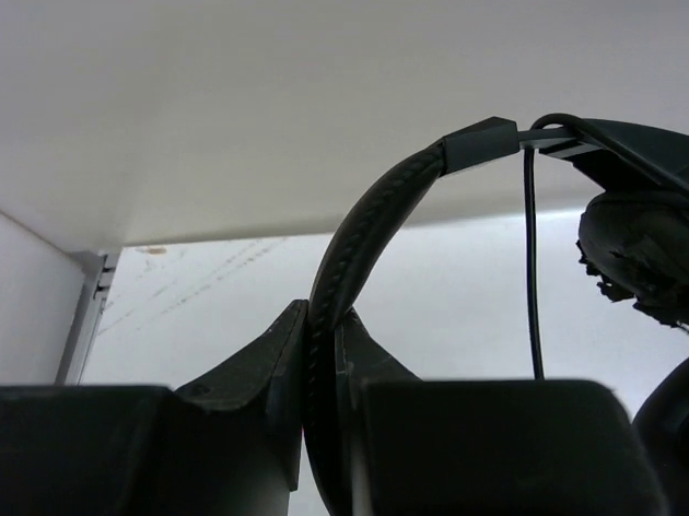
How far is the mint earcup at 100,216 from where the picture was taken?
This image doesn't seem to have a mint earcup in it.
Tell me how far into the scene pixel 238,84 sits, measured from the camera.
Approximately 35.8 centimetres.
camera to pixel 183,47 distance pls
Roughly 32.8 centimetres from the viewpoint.
